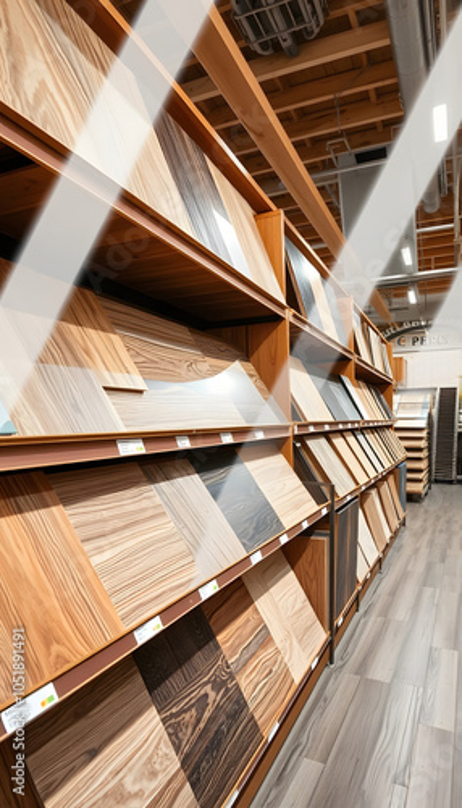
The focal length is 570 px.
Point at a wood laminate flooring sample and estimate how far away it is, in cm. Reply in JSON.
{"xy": [126, 538], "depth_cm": 145.4}
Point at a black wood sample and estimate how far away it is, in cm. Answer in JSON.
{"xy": [238, 496], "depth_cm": 196.2}
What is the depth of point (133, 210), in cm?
146.5
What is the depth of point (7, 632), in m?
1.161
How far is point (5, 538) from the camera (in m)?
1.224
